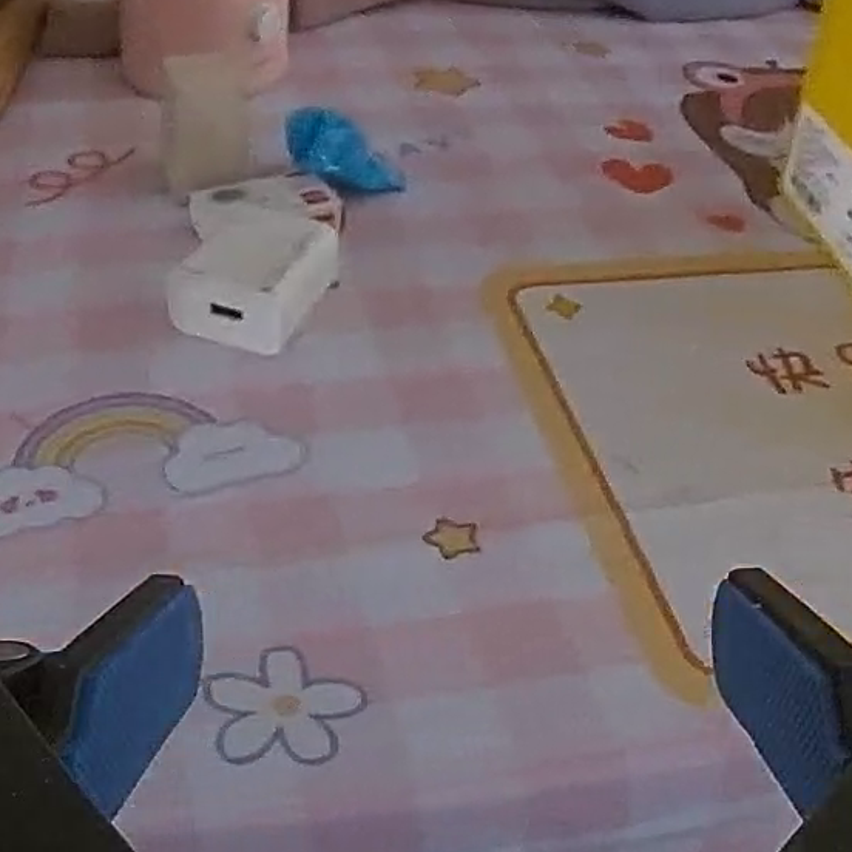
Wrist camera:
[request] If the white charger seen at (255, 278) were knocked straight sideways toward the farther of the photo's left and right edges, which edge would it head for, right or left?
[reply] right
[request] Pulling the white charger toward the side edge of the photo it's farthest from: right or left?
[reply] right
